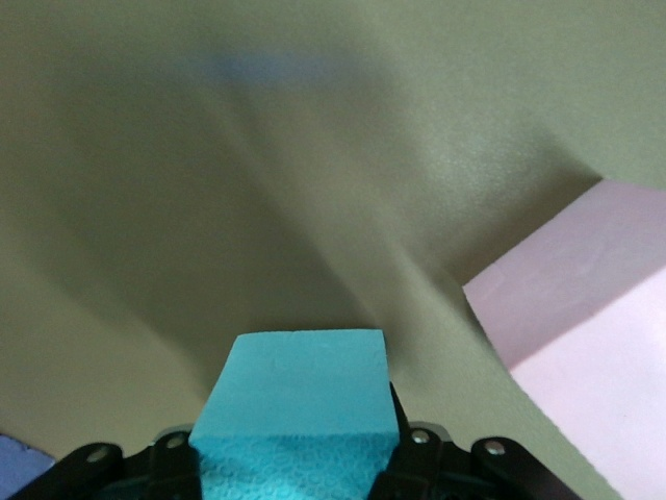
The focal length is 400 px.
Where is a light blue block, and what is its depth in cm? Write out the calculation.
Position in the image: (297, 422)
Edge pixels: (201, 415), (394, 415)
Size in pixels = 394 − 201 = 193 px
True size ≈ 5.6 cm
Distance = focal length × true size ÷ size in pixels = 400 × 5.6 ÷ 193 = 11.6 cm
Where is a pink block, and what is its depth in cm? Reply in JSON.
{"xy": [569, 307], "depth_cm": 10.2}
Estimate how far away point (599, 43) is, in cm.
12.8
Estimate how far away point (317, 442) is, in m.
0.107
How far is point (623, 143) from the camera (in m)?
0.135
